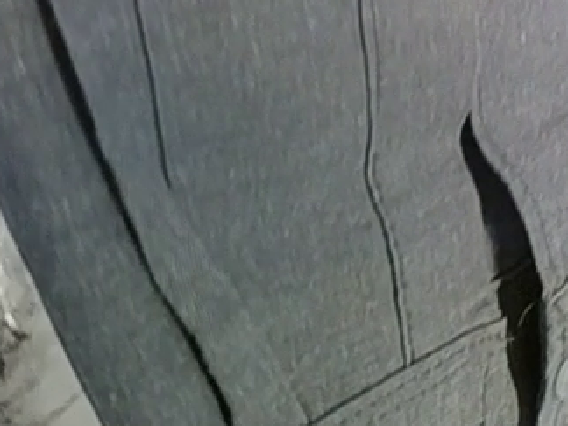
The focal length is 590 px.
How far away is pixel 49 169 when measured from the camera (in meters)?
0.070

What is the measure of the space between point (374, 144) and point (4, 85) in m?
0.060

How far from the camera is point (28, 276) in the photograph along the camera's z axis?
6.9cm

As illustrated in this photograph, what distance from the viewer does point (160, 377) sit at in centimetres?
8.1

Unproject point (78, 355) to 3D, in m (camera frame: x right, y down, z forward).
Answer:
(-0.028, 0.019, 0.074)

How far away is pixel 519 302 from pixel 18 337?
0.358 feet

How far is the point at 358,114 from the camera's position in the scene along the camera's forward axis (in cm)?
9.7

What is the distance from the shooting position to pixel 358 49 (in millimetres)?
96

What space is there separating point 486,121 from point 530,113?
0.017 meters

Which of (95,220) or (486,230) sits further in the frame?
(486,230)

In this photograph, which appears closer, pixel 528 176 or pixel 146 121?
pixel 146 121

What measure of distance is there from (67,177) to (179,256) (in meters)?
0.019

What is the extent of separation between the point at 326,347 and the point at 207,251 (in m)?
0.029

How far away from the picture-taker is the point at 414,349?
110mm

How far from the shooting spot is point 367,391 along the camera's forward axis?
10.4 cm

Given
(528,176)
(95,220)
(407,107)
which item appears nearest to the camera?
(95,220)

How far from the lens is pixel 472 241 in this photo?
11.7 centimetres

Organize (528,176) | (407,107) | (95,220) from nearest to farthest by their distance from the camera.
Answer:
(95,220), (407,107), (528,176)

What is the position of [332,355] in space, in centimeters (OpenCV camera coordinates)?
(0.8, 2.4, 9.8)

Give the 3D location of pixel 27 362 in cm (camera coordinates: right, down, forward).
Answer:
(-3.3, 1.9, 7.0)

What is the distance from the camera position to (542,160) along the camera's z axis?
0.129m

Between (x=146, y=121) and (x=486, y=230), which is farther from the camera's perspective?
(x=486, y=230)

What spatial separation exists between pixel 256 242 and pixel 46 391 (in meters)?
0.037
